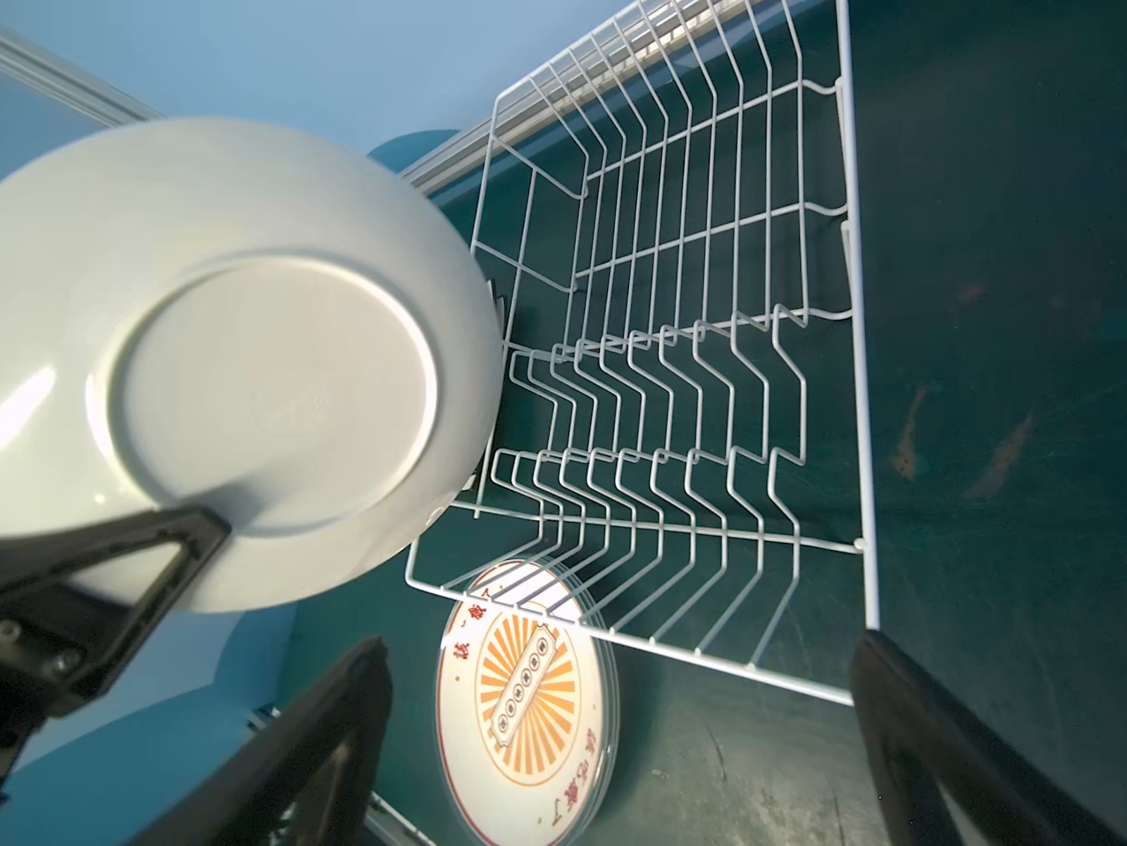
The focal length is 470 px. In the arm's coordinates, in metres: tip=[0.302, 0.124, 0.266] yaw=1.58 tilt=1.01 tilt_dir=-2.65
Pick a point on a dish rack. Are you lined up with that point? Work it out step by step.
Dish rack: pixel (669, 239)
Where the gripper would land if it went straight down: (856, 610)
Gap right in the picture: about -0.099 m
Gap up in the picture: about 0.290 m
Picture right, in the arm's axes = (cos(yaw), sin(yaw)) = (cos(1.58), sin(1.58)) = (-0.009, 1.000)
Picture up, in the arm's axes = (-sin(yaw), cos(yaw)) = (-1.000, -0.009)
Move = gap right * picture right + gap up * picture up = -0.099 * (-0.009, 1.000) + 0.290 * (-1.000, -0.009) = (-0.289, -0.102) m
New position = tip + move = (0.302, 0.124) + (-0.289, -0.102) = (0.013, 0.022) m
Length of the move = sqrt((-0.289)^2 + (-0.102)^2) = 0.306 m
Lined up (within 0.02 m)? 0.306 >= 0.02, so no
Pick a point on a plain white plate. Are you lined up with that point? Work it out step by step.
Plain white plate: pixel (213, 324)
Where the gripper would land if it went straight down: (856, 610)
Gap right in the picture: about -0.150 m
Gap up in the picture: about 0.099 m
Picture right, in the arm's axes = (cos(yaw), sin(yaw)) = (cos(1.58), sin(1.58)) = (-0.009, 1.000)
Picture up, in the arm's axes = (-sin(yaw), cos(yaw)) = (-1.000, -0.009)
Move = gap right * picture right + gap up * picture up = -0.150 * (-0.009, 1.000) + 0.099 * (-1.000, -0.009) = (-0.098, -0.151) m
New position = tip + move = (0.302, 0.124) + (-0.098, -0.151) = (0.204, -0.027) m
Length of the move = sqrt((-0.098)^2 + (-0.151)^2) = 0.180 m
Lined up (within 0.02 m)? 0.180 >= 0.02, so no
